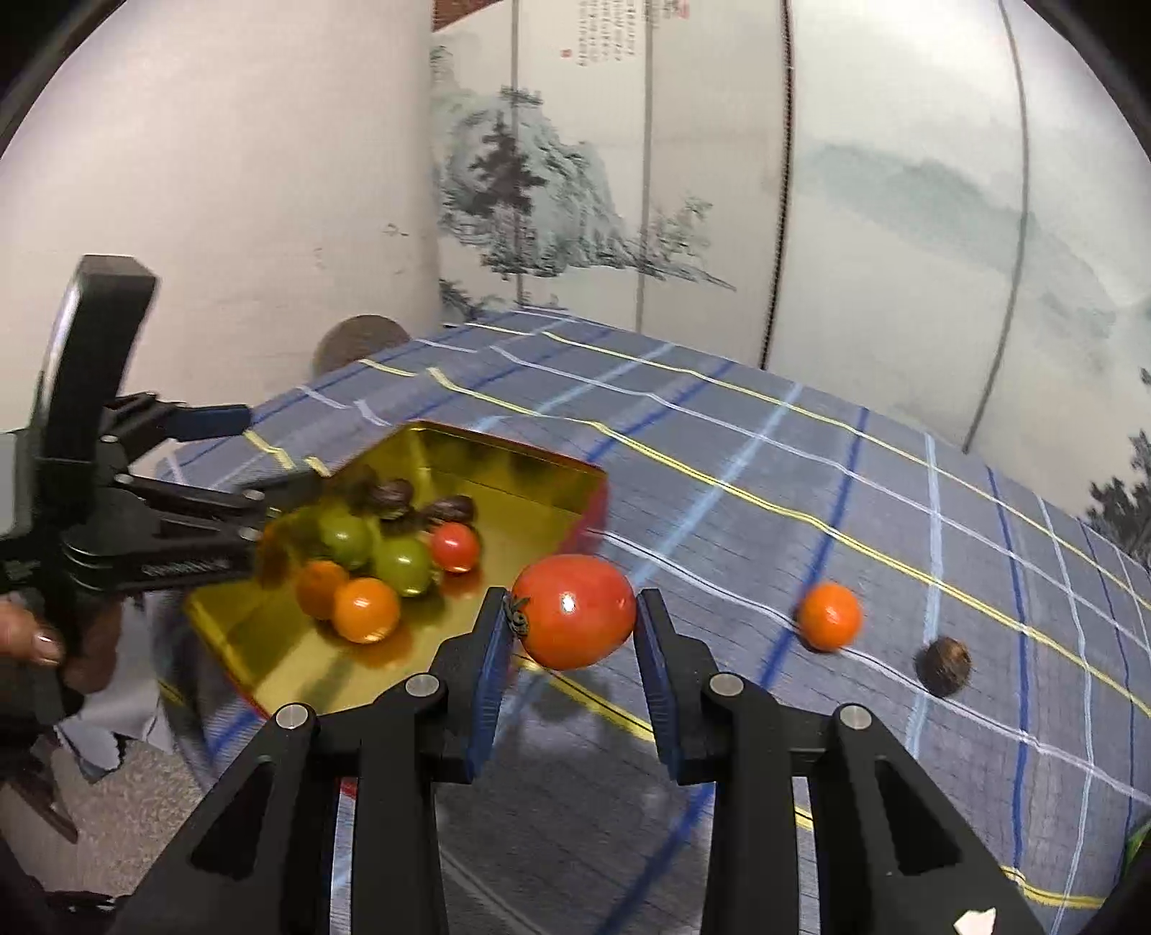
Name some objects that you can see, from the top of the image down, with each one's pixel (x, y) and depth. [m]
- dark brown date: [392, 498], 0.305 m
- gold box: [532, 504], 0.332 m
- dark brown date: [460, 508], 0.288 m
- green fruit: [346, 538], 0.258 m
- small red tomato: [455, 547], 0.264 m
- green fruit: [403, 563], 0.242 m
- small orange fruit: [317, 583], 0.227 m
- small orange fruit: [367, 610], 0.216 m
- small orange fruit: [829, 616], 0.212 m

